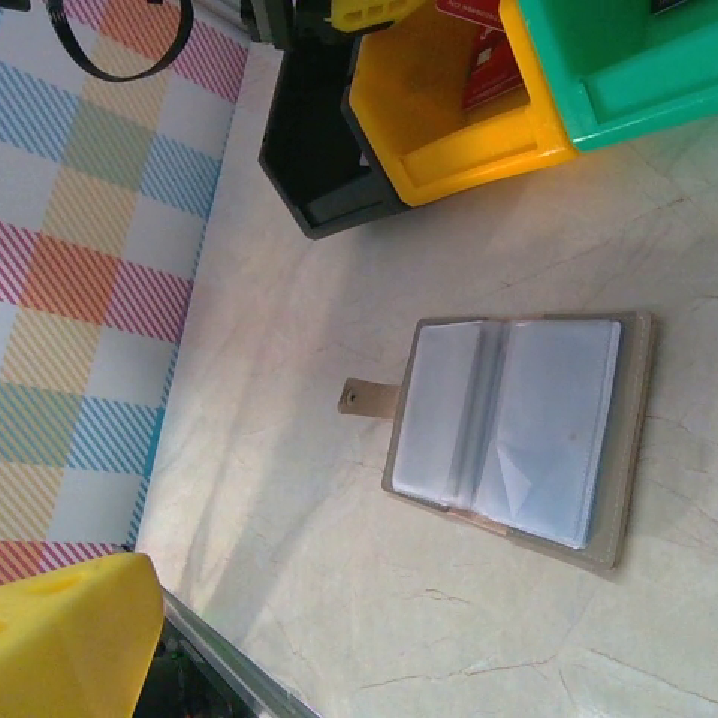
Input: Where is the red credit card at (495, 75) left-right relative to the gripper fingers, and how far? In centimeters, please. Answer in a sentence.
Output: Measured left/right from the fingertips, the red credit card at (495, 75) sits 2.9 centimeters right.
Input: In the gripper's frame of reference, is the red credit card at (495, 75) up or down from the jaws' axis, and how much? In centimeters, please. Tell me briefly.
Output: You'd move 7.1 centimeters up.
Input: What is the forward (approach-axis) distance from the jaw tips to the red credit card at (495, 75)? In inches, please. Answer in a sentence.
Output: Depth-wise, along the approach, the red credit card at (495, 75) lies in front of the fingers by 12.3 inches.
